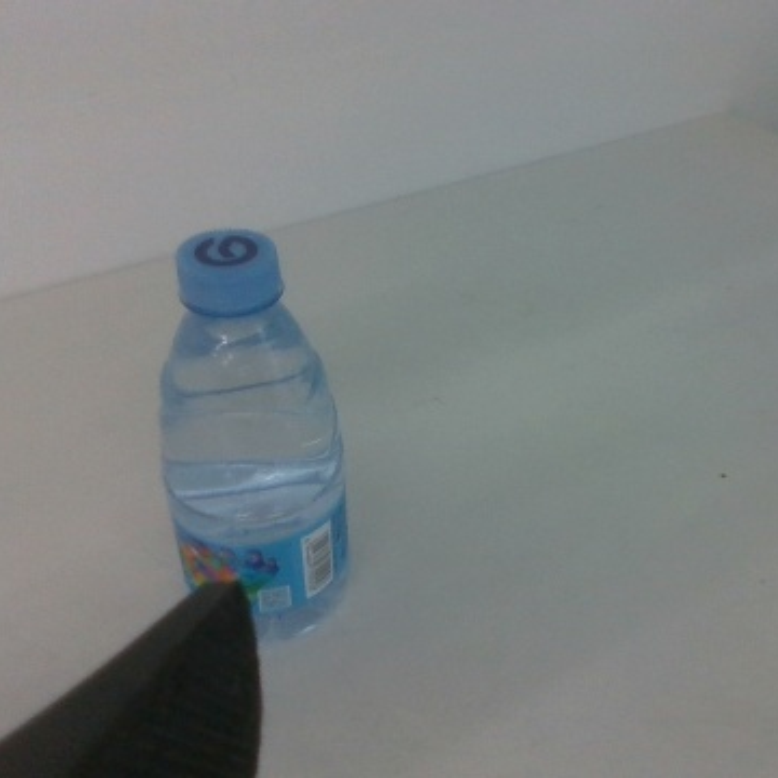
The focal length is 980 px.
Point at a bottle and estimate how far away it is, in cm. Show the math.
Position in the image: (247, 409)
Edge pixels: (162, 440), (337, 428)
Apparent size = √((337 − 162)² + (440 − 428)²) = 175 px
Real size ≈ 5.9 cm
Distance = focal length × real size / apparent size = 980 × 5.9 / 175 = 33.0 cm
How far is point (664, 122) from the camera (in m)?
0.841
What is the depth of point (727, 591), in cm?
42.7
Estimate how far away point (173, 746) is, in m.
0.093
